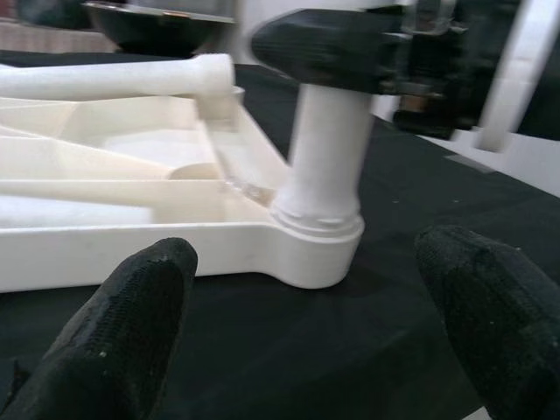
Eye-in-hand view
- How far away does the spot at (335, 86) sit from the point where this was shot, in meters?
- ~0.168 meters
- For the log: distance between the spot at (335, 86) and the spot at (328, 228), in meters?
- ~0.080 meters
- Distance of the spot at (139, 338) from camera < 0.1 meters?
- yep
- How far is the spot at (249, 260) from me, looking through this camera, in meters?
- ~0.221 meters
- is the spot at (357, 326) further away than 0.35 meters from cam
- nope
